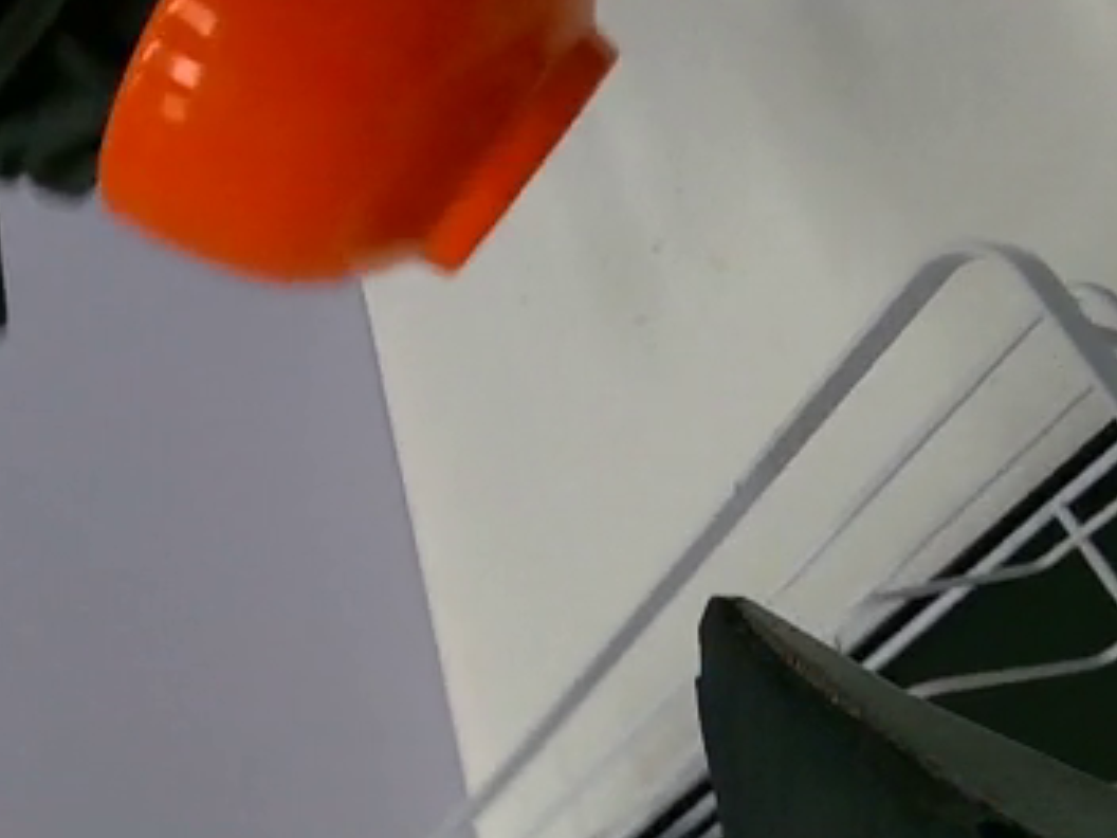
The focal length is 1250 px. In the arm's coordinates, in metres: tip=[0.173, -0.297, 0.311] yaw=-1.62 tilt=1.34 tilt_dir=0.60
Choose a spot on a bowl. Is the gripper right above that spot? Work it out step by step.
Bowl: at (369, 55)
Spot straight below the gripper: right of the picture
Error right in the picture: about -0.036 m
Error up in the picture: about 0.082 m
Picture right, in the arm's axes = (cos(yaw), sin(yaw)) = (cos(-1.62), sin(-1.62)) = (-0.049, -0.999)
Picture up, in the arm's axes = (-sin(yaw), cos(yaw)) = (0.999, -0.049)
Move = error right * picture right + error up * picture up = -0.036 * (-0.049, -0.999) + 0.082 * (0.999, -0.049) = (0.084, 0.032) m
Goal = tip + move = (0.173, -0.297) + (0.084, 0.032) = (0.257, -0.265) m
Length of the move = sqrt(0.084^2 + 0.032^2) = 0.090 m
Lined up (within 0.02 m)? 0.090 >= 0.02, so no
